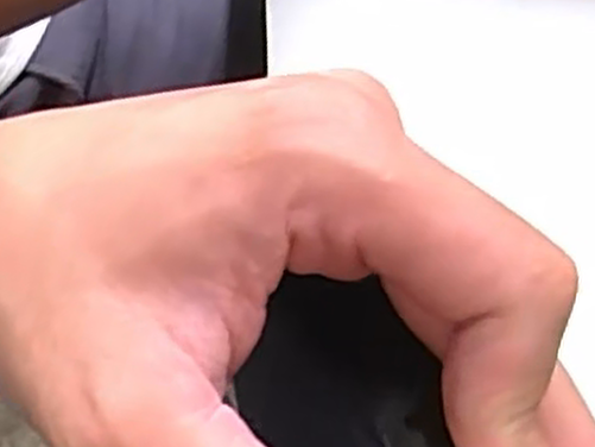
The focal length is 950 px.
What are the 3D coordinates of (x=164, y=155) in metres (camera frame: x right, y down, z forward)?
(-0.023, -0.012, 0.166)

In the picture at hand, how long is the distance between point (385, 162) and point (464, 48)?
332 mm

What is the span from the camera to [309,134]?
16.1cm

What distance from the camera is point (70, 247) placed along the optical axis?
16.5 centimetres

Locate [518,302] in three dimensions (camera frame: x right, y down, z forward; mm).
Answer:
(37, 13, 157)

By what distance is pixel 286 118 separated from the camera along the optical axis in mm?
163

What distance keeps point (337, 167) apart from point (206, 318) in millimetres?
36

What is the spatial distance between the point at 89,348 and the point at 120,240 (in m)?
0.019

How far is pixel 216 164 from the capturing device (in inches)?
6.39

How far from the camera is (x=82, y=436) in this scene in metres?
0.161

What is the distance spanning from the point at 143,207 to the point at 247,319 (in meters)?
0.028

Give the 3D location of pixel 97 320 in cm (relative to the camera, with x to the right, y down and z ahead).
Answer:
(-3.4, 1.6, 16.3)

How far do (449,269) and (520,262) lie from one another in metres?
0.012

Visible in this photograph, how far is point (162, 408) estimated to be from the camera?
16.1 centimetres

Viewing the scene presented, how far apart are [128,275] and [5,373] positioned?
2.9 cm

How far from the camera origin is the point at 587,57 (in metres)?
0.459

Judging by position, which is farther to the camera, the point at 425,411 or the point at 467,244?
the point at 425,411

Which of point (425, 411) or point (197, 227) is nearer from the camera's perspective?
point (197, 227)

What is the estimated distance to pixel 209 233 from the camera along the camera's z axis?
164 millimetres

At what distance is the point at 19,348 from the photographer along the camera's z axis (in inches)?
6.55
